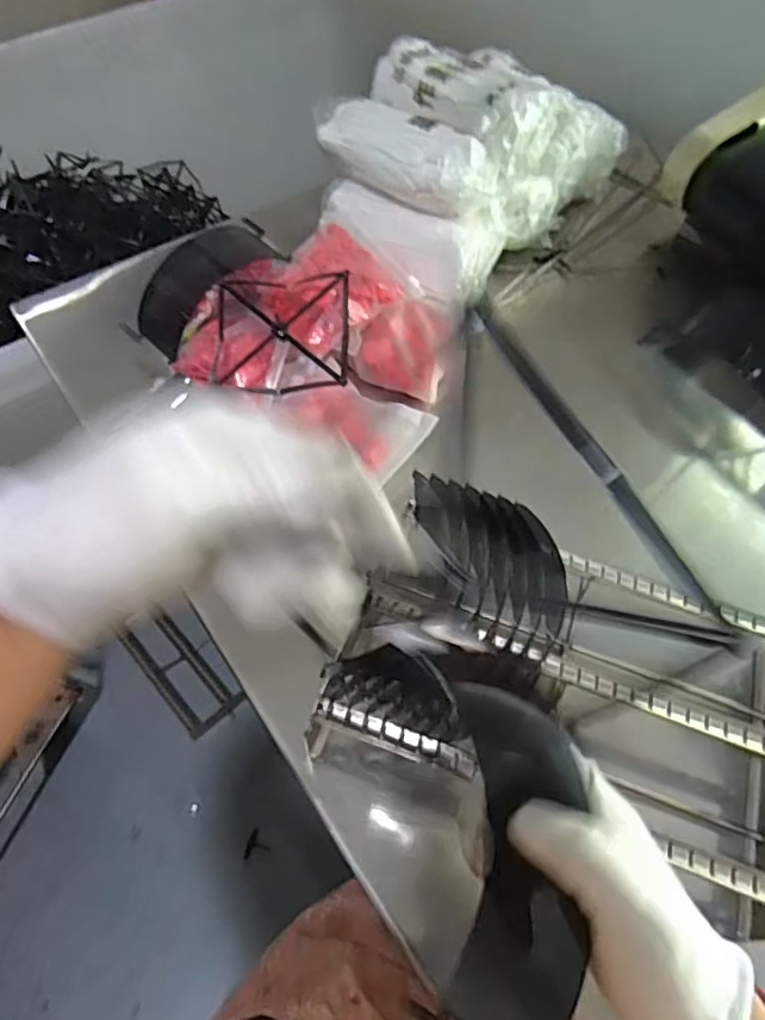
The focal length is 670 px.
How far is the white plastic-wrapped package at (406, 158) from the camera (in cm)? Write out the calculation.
Endpoints: (316, 127), (497, 192)
True size ≈ 20.1 cm
Size in the image = sqrt((497 - 316)^2 + (192 - 127)^2) = 192 px
Depth = focal length * true size / size in the image = 670 * 20.1 / 192 = 70.1 cm
